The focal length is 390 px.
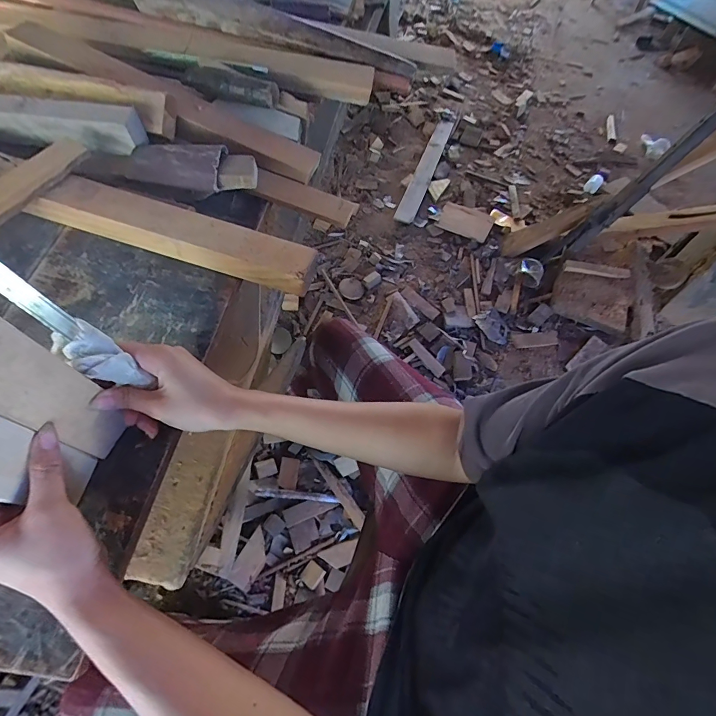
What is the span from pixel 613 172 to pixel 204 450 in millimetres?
2086

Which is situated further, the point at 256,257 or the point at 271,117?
the point at 271,117

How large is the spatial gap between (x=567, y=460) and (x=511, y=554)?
0.072 metres

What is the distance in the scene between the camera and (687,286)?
1.228 metres

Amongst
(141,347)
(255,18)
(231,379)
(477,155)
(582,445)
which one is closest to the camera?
(582,445)

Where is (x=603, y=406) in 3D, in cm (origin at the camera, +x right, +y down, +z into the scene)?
(15.0, 3.0, 24.0)

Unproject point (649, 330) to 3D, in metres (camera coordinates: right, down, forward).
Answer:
(0.977, -0.092, 1.319)

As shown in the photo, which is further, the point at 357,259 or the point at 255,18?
the point at 357,259

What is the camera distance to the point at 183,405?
12.91 inches

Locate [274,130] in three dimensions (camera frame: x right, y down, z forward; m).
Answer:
(-0.115, -0.314, 0.541)

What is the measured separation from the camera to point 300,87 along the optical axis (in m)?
0.577

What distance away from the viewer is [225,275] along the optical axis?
45.1 centimetres

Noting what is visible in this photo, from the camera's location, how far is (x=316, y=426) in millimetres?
374

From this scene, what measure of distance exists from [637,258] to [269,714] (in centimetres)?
158.6

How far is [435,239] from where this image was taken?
1.433 meters

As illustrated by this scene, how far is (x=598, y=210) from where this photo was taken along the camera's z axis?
1155mm

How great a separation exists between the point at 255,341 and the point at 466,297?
96.0 cm

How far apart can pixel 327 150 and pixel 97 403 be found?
0.611 metres

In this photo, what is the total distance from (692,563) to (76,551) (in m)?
0.357

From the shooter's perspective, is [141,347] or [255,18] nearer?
[141,347]

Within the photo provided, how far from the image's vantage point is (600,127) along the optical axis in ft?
6.556

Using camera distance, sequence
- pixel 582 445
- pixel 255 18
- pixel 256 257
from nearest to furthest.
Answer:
pixel 582 445, pixel 256 257, pixel 255 18

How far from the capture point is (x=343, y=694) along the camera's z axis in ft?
1.290
